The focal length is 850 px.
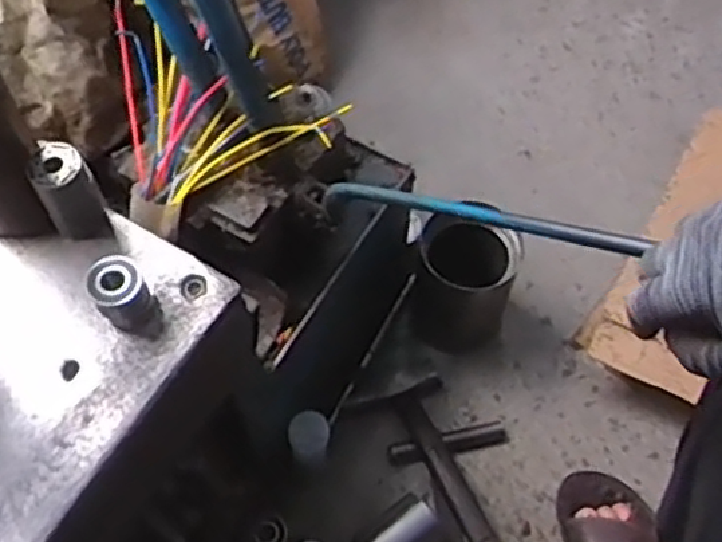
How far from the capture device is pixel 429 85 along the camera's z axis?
4.127 feet

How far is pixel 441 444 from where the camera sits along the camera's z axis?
99.6 centimetres

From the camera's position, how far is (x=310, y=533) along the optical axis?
0.994m

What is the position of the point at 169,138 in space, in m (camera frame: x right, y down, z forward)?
(-0.171, -0.118, 0.761)

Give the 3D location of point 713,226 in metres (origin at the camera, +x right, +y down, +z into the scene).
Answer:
(0.181, -0.023, 0.432)

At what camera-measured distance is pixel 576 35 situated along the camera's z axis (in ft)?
4.510

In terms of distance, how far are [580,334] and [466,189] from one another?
267 mm

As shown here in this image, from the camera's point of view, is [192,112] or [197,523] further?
[197,523]

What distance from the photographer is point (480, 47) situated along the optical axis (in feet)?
4.353

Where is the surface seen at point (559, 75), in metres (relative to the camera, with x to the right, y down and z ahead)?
(0.313, -0.307, 1.329)

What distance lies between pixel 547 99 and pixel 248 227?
2.307 ft

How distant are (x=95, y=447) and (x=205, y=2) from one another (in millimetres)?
323

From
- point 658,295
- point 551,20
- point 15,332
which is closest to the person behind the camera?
point 658,295

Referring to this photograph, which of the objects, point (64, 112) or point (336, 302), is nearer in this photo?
point (64, 112)

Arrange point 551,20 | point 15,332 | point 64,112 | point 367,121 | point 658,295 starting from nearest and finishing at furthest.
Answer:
point 658,295, point 15,332, point 64,112, point 367,121, point 551,20

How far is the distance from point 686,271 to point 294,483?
0.676 metres

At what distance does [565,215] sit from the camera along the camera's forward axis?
3.921 feet

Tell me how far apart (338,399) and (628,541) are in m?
0.373

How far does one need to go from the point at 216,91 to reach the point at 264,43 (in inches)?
17.38

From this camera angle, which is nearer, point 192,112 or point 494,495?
point 192,112

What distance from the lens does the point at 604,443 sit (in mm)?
1025

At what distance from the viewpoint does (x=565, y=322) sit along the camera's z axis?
1101 mm

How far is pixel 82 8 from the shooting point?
77.1cm
